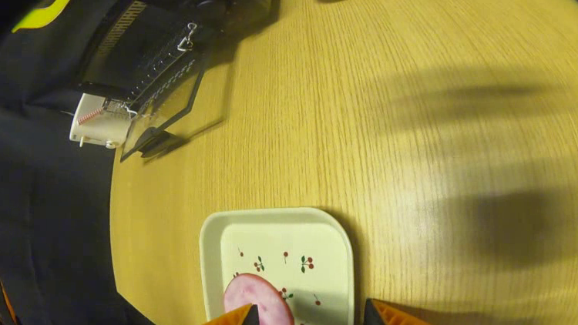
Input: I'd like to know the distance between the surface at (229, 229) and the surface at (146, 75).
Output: Straight-line distance, the surface at (229, 229) to the surface at (146, 75): 28.2cm.
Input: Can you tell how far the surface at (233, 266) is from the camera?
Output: The depth at the surface at (233, 266) is 18.0cm.
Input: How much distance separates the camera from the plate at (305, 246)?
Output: From the look of it, the plate at (305, 246) is 14.5cm from the camera.
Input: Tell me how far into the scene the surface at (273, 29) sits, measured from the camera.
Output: The distance between the camera and the surface at (273, 29) comes out to 25.1cm.
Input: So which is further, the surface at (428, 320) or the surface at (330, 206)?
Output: In this photo, of the surface at (428, 320) and the surface at (330, 206), the more distant one is the surface at (330, 206).
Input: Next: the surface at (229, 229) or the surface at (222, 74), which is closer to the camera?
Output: Between the surface at (229, 229) and the surface at (222, 74), the one that comes first in depth is the surface at (229, 229).
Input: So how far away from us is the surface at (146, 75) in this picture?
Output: The camera sees the surface at (146, 75) at a depth of 29.4cm.
